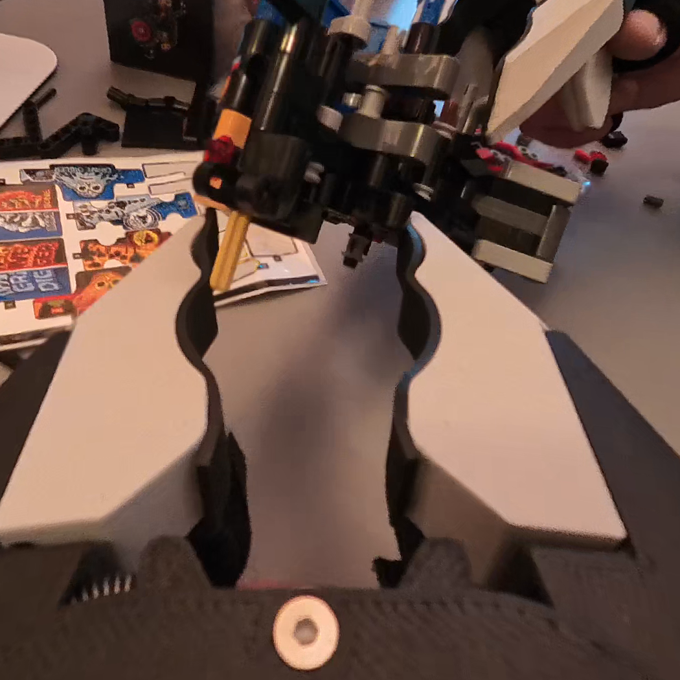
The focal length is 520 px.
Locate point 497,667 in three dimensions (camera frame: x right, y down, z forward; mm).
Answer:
(13, 28, 52)

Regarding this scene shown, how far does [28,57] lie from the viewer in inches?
11.23

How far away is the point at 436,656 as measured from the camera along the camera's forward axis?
53mm

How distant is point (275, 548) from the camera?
0.576 ft

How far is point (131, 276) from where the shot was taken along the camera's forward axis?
4.01 inches

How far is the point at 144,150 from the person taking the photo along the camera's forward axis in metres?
0.267

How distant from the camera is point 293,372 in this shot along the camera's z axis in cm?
21.1

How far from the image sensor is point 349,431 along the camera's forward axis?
0.203 m

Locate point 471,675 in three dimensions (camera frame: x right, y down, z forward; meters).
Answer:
(0.011, 0.029, 0.052)

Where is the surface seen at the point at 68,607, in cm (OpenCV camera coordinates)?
(-2.7, 2.5, 5.4)

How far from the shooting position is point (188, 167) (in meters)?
0.264

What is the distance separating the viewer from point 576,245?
0.292 m
